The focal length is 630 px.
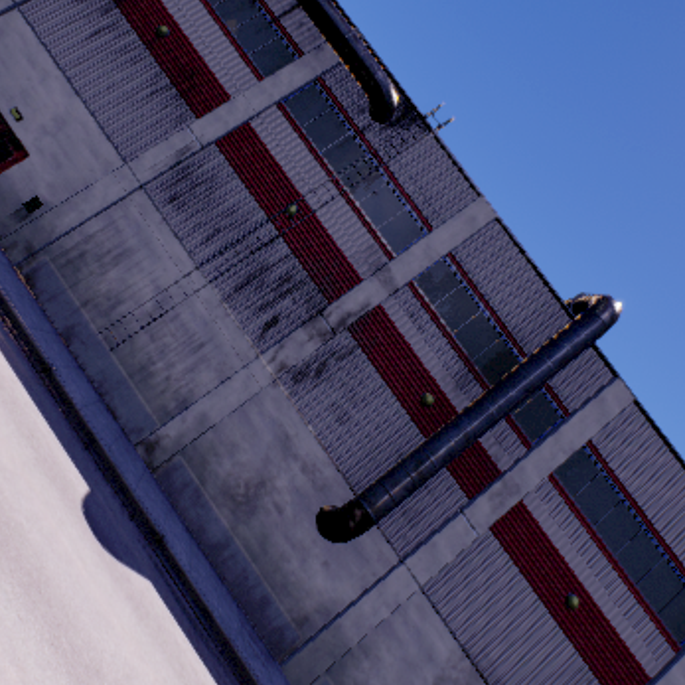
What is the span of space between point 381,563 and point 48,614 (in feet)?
49.5

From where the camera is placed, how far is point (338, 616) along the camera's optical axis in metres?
21.5

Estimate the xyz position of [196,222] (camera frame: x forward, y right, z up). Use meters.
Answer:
(21.04, -5.07, 4.22)

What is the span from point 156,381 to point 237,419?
9.59 ft

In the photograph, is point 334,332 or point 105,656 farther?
point 334,332

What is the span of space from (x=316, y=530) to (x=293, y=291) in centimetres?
776

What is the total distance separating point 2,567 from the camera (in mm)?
7700

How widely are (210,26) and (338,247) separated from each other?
9.46m

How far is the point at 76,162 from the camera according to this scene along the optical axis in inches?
794

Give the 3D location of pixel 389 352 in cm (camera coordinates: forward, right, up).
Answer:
(2240, 154, -17)

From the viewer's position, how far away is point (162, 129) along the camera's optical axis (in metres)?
20.9

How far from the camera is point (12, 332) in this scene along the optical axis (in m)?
14.9

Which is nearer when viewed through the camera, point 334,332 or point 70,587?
point 70,587

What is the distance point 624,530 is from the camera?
2415cm

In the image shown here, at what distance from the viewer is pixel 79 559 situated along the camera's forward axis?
34.1 feet

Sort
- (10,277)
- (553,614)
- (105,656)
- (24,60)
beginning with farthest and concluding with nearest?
(553,614) → (24,60) → (10,277) → (105,656)

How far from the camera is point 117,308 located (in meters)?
20.4

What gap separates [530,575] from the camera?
912 inches

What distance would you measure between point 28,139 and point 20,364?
996 centimetres

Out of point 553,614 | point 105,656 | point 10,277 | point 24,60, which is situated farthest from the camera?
point 553,614

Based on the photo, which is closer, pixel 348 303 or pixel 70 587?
pixel 70 587

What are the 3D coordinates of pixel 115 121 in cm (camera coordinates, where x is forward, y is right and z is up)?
(2052, -796, 777)

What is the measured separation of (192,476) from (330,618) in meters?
6.20
